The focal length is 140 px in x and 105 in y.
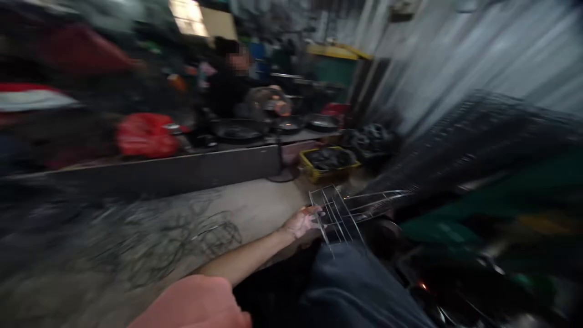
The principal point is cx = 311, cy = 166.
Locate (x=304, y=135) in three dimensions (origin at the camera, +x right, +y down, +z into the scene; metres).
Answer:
(-0.059, -0.360, 1.271)

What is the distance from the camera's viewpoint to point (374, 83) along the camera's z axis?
1.505 m

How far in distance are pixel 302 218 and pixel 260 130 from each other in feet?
3.505

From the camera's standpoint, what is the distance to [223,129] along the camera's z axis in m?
1.118

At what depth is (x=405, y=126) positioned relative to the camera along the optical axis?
1.430 m

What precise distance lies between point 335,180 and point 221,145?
3.196 feet

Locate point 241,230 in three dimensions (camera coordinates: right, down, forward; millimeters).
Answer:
(-470, 562, 964)

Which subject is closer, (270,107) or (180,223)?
(270,107)

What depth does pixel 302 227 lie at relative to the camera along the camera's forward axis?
0.356 m

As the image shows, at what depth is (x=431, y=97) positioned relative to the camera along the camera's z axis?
1.182 m

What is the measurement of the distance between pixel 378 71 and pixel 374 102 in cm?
37.7

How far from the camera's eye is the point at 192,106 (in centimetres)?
143.8

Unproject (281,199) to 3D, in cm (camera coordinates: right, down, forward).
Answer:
(-25.5, 36.3, 120.8)

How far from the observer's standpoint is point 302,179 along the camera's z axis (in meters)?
1.342

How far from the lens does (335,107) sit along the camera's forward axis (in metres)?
1.664

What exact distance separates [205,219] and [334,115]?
1757mm

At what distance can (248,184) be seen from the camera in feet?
4.047

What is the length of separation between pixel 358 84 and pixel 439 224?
184.6cm

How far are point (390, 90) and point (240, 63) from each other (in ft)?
4.653
